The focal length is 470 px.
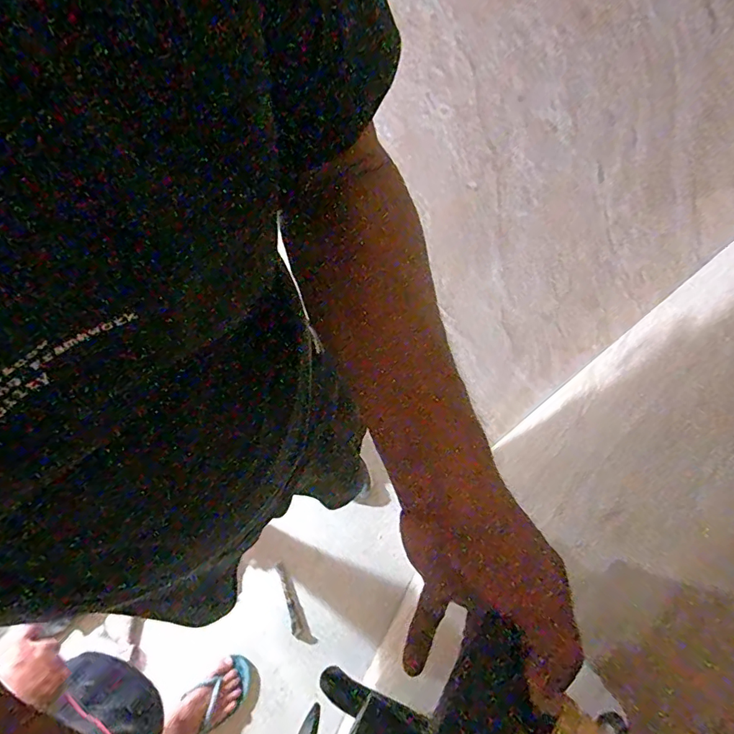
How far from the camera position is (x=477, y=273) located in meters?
0.65

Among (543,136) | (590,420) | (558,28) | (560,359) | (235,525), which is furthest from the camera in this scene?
(560,359)

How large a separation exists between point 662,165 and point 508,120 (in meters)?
0.14

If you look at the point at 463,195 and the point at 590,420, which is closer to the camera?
the point at 463,195

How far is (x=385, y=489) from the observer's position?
1.28 m

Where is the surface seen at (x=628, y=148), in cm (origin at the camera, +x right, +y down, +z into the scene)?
(23.8, -20.0, 43.0)

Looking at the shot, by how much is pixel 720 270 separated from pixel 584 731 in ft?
1.38

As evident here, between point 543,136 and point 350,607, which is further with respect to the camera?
point 350,607

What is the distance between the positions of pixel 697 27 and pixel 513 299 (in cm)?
35.4

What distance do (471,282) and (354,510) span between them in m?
0.84

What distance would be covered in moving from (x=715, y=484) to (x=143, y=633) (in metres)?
1.25

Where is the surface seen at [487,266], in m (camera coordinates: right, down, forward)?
(0.161, -0.135, 0.631)

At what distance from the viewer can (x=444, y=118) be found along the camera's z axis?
48.6 cm

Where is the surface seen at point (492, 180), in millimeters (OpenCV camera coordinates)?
(138, -205, 518)

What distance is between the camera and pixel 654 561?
528 mm

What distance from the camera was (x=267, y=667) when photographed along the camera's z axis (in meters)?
1.13

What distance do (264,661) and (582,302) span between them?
3.597 feet

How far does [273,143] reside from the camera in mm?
313

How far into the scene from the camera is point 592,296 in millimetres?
578

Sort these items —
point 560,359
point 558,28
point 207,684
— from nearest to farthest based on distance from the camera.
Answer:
1. point 558,28
2. point 560,359
3. point 207,684

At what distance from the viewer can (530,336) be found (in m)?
0.69

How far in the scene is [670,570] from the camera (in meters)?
0.51

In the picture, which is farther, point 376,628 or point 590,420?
point 376,628
